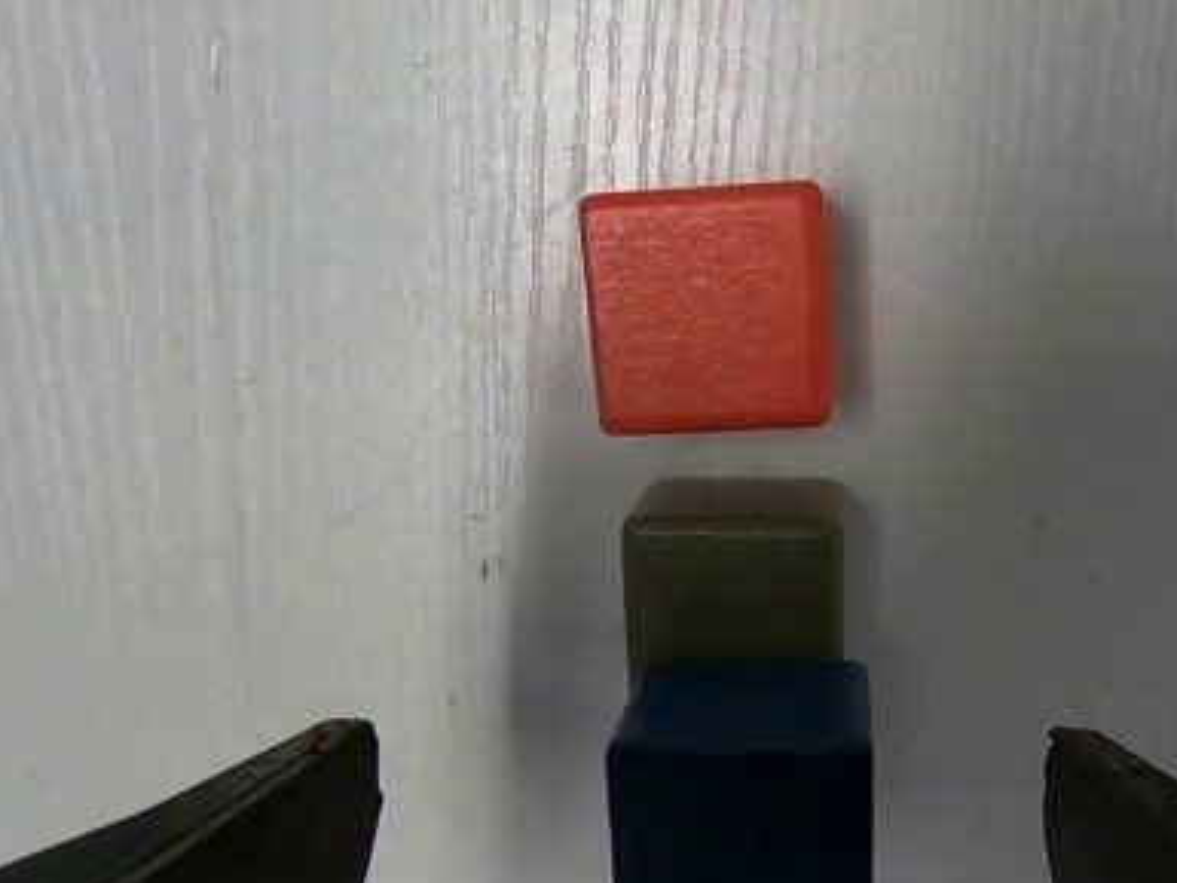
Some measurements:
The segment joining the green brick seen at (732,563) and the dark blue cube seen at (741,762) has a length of 3.4 centimeters.
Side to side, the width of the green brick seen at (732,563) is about 2.9 centimeters.
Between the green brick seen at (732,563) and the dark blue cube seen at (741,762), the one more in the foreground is the dark blue cube.
